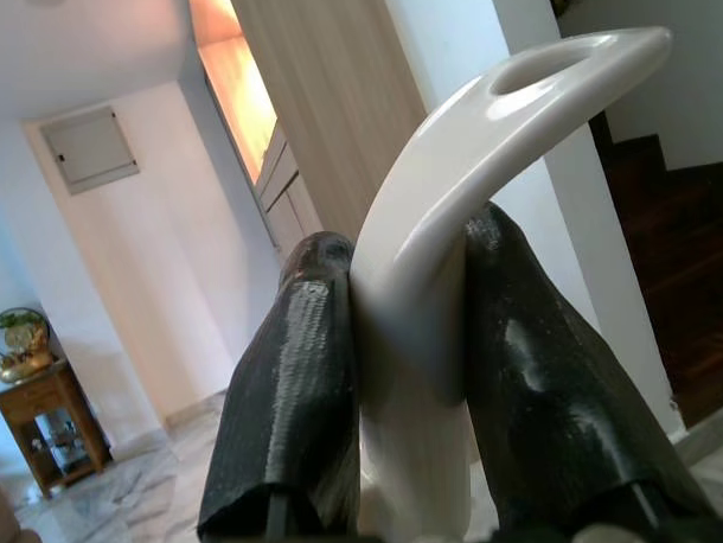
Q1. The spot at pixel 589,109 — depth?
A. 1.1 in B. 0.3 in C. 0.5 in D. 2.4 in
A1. D.

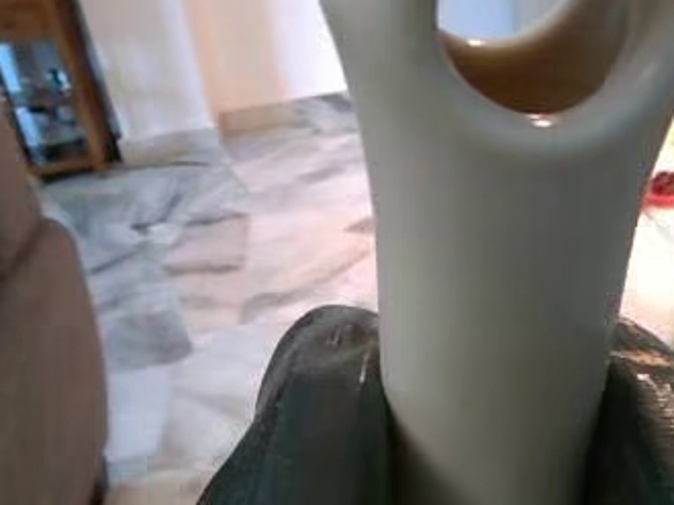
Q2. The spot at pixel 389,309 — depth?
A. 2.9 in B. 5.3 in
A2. A.

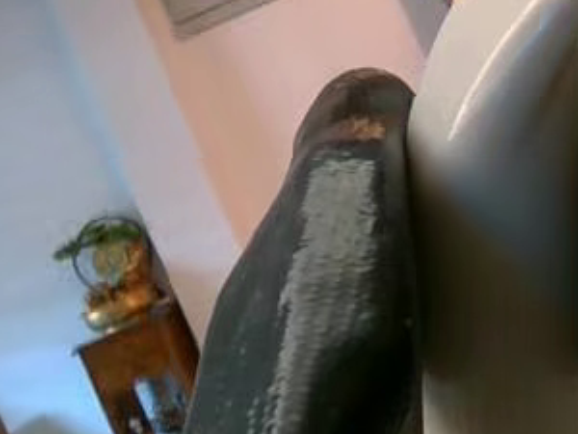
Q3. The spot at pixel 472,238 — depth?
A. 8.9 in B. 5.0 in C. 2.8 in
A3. C.

